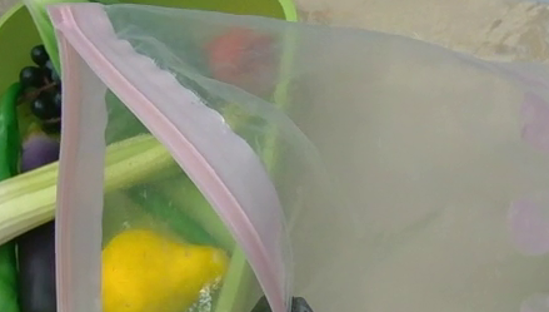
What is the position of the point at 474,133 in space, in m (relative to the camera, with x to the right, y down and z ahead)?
(0.148, -0.016, 0.396)

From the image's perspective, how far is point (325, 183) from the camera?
38.4 cm

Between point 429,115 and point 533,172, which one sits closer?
point 533,172

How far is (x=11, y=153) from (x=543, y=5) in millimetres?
448

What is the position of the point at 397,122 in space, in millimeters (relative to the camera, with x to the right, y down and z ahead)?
(93, -25, 408)

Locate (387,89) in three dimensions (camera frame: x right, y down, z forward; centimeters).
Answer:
(8.8, -5.1, 42.0)

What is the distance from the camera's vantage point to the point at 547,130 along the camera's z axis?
383 millimetres

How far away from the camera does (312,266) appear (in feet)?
1.19

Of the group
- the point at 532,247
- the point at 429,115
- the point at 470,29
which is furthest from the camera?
the point at 470,29

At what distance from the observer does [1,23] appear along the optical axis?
1.545 ft

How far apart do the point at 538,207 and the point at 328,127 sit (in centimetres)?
15.6

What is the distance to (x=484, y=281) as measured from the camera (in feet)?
1.17

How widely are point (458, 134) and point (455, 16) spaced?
4.60 inches

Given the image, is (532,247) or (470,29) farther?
(470,29)

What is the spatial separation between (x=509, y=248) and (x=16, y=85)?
1.351ft

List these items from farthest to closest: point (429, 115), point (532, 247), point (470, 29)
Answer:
point (470, 29) > point (429, 115) > point (532, 247)

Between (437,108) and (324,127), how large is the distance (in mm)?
89

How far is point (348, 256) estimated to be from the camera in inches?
14.62

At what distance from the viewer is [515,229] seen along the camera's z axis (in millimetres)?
362

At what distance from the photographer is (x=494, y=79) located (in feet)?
1.35

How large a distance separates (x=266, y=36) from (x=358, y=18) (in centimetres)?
9.7

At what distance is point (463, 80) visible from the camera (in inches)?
16.38

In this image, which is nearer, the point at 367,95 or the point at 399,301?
the point at 399,301
